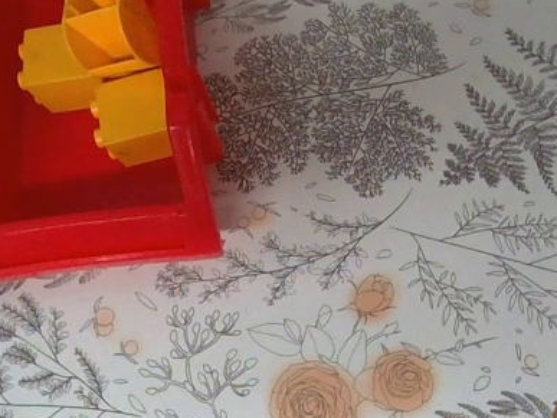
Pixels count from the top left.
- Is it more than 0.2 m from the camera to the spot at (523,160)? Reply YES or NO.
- YES
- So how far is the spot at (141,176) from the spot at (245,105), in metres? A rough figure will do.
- Best guess: 0.06 m.
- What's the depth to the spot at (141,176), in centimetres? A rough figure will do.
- Estimated at 28 cm.
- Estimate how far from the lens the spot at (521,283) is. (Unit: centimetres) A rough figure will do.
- About 26 cm.
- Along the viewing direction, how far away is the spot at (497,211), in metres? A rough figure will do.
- The depth is 0.27 m.
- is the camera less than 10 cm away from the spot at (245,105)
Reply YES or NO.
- NO
